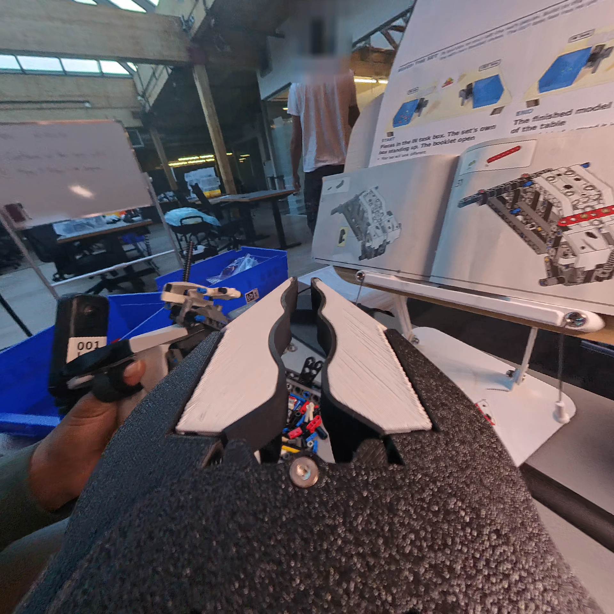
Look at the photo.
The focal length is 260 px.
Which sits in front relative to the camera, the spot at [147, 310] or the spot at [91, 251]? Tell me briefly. The spot at [147, 310] is closest.
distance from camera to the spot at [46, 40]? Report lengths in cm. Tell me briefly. The camera is 340.8 centimetres from the spot at [46, 40].
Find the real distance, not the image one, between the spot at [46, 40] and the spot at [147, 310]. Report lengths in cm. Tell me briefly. Somewhere around 547.7 centimetres.
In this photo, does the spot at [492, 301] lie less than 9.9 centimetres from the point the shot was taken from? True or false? False.
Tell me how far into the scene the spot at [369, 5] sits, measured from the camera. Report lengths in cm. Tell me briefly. It's roughly 318.9 centimetres from the lens.
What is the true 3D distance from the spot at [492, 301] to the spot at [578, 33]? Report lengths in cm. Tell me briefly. Close to 21.0 centimetres.
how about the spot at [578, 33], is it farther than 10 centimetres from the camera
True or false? True.
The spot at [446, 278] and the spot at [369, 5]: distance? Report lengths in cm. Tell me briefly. That's roughly 477.7 centimetres.
